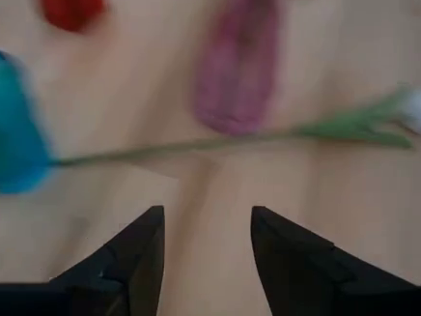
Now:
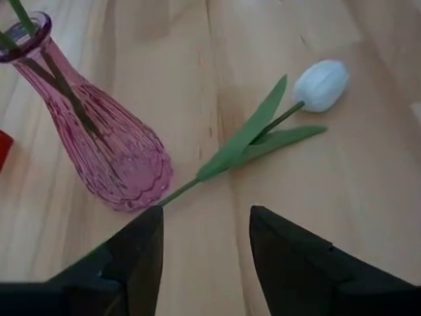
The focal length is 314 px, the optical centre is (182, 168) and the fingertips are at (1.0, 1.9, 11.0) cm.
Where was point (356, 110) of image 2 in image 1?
out of view
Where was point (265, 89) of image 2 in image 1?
[378, 88]
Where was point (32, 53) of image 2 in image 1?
out of view
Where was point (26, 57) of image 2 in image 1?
out of view
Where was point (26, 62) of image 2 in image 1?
out of view
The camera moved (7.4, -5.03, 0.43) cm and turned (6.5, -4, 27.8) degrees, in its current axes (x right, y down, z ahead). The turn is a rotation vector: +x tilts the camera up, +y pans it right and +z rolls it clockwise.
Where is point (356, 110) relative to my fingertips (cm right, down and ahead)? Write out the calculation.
Match in image 1: out of view, so can't triangulate
Estimated depth ≈ 24.1 cm
Right of the camera ≈ 13.5 cm
Down from the camera ≈ -4.5 cm
Offset = (right, down, depth) - fingertips = (13.5, -4.5, 24.1) - (1.0, 1.9, 11.0) = (12.5, -6.4, 13.1) cm
Between the fingers? no
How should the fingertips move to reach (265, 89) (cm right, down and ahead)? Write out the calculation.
Match in image 1: (378, 88)
Lens distortion: small
With the camera's turn undone = (378, 88) rotated by (-6.5, 4, -27.8) degrees = (348, 35)
Disparity in x = 348 - 265 = 83 px
Pixels from centre = 348 - 182 = 166 px
Depth = (focal length · move right - pixels from centre · move ahead) / disparity = (314 · 7.4 - 166 · 0.43) / 83 = (2323.6 - 71.38) / 83 = 2252.22 / 83 = 27.1 cm
Right of the camera = (x - centre x) · depth / focal length = (265 - 182) · 27.1 / 314 = 7.2 cm
Down from the camera = (y - centre y) · depth / focal length = (89 - 168) · 27.1 / 314 = -6.8 cm
Offset = (right, down, depth) - fingertips = (7.2, -6.8, 27.1) - (1.0, 1.9, 11.0) = (6.2, -8.7, 16.1) cm
Between the fingers? no
